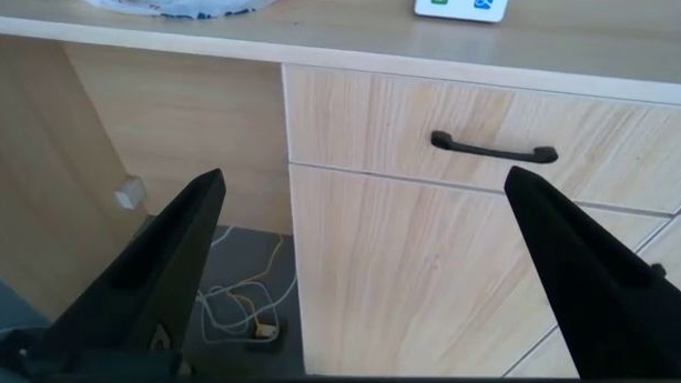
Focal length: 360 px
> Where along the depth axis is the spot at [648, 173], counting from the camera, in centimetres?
I'd say 36.0 centimetres.
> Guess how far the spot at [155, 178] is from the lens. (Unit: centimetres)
129.2 centimetres.
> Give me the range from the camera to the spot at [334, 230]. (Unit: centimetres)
49.9 centimetres, roughly.
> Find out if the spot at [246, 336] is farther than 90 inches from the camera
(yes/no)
no
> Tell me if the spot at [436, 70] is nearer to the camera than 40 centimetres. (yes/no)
yes
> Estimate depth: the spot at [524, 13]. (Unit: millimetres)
Around 412 millimetres.
